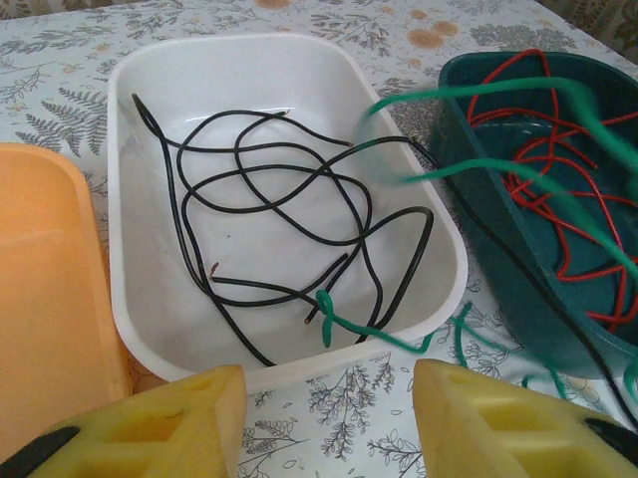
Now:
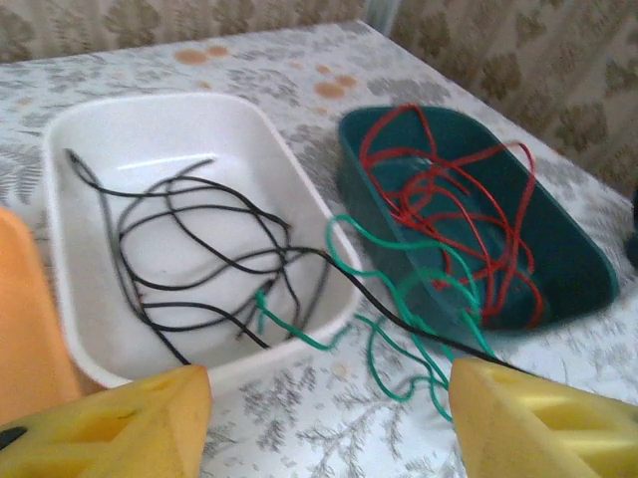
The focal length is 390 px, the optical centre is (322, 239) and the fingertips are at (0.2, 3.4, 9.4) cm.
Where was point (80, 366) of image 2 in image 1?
[127, 345]
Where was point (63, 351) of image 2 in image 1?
[109, 323]
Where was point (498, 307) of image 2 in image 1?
[630, 313]
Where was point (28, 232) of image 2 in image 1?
[86, 184]
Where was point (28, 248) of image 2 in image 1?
[84, 201]
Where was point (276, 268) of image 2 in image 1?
[355, 241]
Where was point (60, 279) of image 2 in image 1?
[111, 239]
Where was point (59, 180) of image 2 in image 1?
[121, 128]
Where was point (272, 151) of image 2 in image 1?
[358, 104]
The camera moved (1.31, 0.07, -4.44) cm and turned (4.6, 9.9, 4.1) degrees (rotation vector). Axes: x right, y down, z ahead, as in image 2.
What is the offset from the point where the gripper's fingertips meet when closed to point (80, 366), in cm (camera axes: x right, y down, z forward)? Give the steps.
Same point in image 1: (127, 345)
Lens distortion: small
With the camera's turn undone = (127, 345) rotated by (-4.6, -9.9, -4.1) degrees = (37, 412)
Disparity in y = 412 − 366 = 46 px
Pixels from centre = 412 − 239 = 173 px
Depth = (focal length × move down − pixels from centre × move ahead) / disparity = (390 × 0.07 − 173 × (-4.44)) / 46 = (27.3 − (-768.12)) / 46 = 795.42 / 46 = 17.3 cm
Right of the camera ≈ -10.9 cm
Down from the camera ≈ 5.7 cm
Offset = (right, down, depth) − fingertips = (-10.9, 5.7, 17.3) − (0.2, 3.4, 9.4) = (-11.1, 2.3, 7.9) cm
Is that point where the fingertips would close? no
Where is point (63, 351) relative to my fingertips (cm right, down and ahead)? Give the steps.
Same point in image 1: (109, 323)
Lens distortion: small
With the camera's turn undone = (109, 323) rotated by (-4.6, -9.9, -4.1) degrees = (14, 389)
Disparity in x = 14 − 63 = -49 px
Pixels from centre = 14 − 322 = -308 px
Depth = (focal length × move right − pixels from centre × move ahead) / disparity = (390 × 1.31 − (-308) × (-4.44)) / (-49) = (510.9 − 1367.52) / (-49) = -856.62 / (-49) = 17.5 cm
Right of the camera ≈ -11.8 cm
Down from the camera ≈ 5.1 cm
Offset = (right, down, depth) − fingertips = (-11.8, 5.1, 17.5) − (0.2, 3.4, 9.4) = (-12.0, 1.7, 8.1) cm
Is that point where the fingertips would close? no
